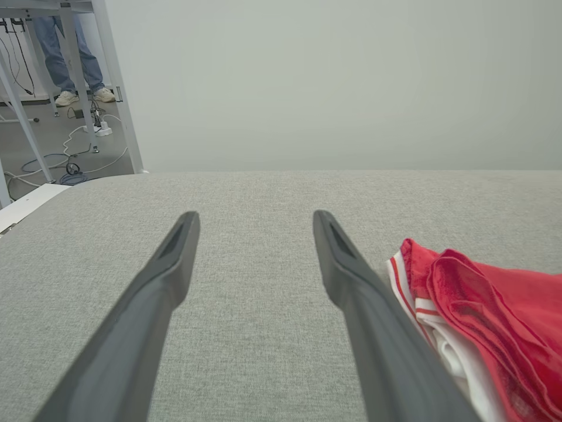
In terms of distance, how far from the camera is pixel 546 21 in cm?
58.1

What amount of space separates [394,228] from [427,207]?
7.2cm

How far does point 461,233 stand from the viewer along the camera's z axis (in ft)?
1.08

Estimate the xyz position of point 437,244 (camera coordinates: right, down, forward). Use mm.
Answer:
(159, 33, 312)

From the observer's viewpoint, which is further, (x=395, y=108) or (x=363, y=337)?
(x=395, y=108)

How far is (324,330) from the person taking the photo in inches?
9.00

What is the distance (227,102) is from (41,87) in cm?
252.1

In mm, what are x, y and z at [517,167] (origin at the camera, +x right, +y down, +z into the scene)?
(589, -110, 766)

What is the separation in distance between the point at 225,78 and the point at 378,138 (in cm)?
38.5

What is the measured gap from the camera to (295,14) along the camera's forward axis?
551mm

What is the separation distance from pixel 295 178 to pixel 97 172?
1276mm

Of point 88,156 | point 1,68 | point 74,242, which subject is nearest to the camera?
point 74,242

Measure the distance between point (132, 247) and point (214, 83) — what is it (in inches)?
17.99

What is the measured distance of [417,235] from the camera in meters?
0.32

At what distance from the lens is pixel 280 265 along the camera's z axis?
0.28 metres

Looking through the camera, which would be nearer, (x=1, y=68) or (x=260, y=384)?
(x=260, y=384)

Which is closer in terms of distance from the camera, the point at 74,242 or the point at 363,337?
the point at 363,337

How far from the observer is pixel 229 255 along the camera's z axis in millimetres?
287

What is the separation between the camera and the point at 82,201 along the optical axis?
1.261 feet

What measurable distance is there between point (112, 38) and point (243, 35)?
0.28 m

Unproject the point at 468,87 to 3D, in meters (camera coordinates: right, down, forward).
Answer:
(0.404, -0.268, 0.649)

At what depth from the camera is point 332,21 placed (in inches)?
22.15

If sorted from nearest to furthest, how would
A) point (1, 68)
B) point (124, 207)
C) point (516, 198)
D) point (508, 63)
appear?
point (124, 207), point (516, 198), point (508, 63), point (1, 68)
